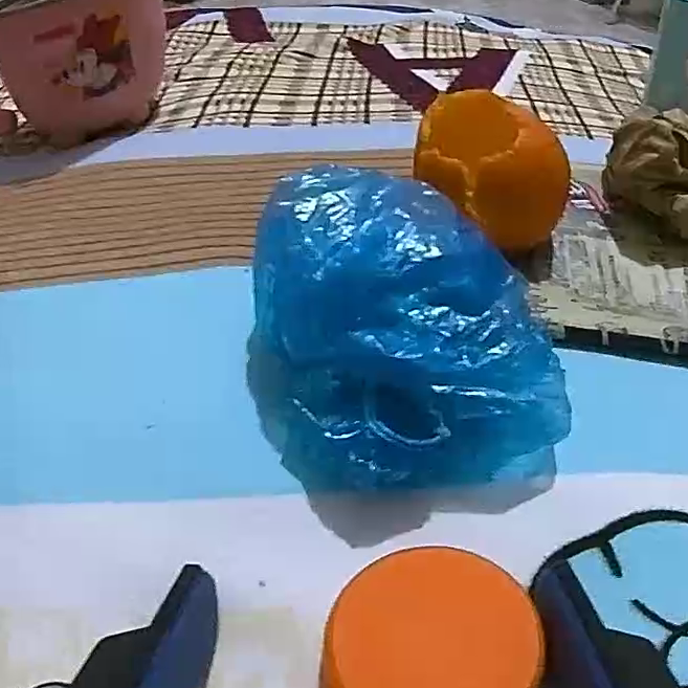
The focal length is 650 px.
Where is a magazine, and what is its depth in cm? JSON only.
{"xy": [687, 286], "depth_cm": 18.9}
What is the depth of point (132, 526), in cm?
13.2
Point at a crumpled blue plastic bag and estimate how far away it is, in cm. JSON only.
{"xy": [399, 333], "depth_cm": 12.8}
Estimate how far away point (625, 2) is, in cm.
213.6
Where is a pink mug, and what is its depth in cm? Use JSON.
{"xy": [68, 50], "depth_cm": 20.3}
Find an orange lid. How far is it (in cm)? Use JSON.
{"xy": [431, 661], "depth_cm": 10.4}
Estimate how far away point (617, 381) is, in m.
0.165
